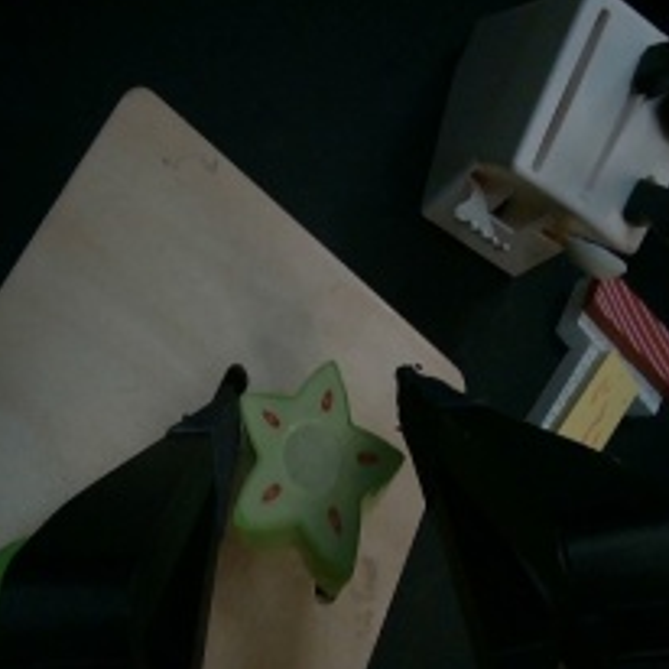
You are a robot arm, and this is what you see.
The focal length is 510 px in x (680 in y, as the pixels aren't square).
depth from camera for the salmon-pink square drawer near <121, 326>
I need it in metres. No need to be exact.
Approx. 0.17 m.
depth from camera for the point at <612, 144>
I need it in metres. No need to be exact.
Approx. 0.22 m.
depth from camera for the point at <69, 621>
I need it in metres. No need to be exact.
Approx. 0.07 m.
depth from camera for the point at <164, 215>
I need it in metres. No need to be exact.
Approx. 0.17 m.
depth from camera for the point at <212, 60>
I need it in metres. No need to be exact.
Approx. 0.27 m.
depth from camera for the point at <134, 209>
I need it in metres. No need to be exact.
Approx. 0.17 m.
